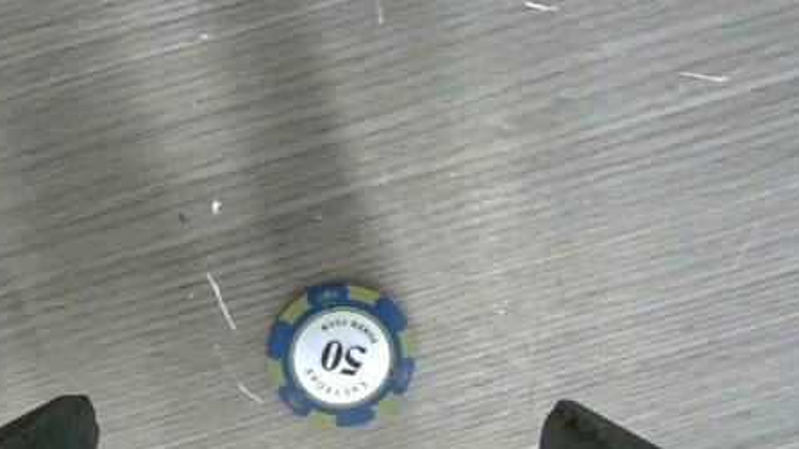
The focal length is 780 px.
Query: I'd like to know the width of the poker chip.
Result: The poker chip is approximately 39 millimetres in width.
Query: Let me know the depth of the poker chip.
Result: Judging by eye, the poker chip is 208 millimetres from the camera.
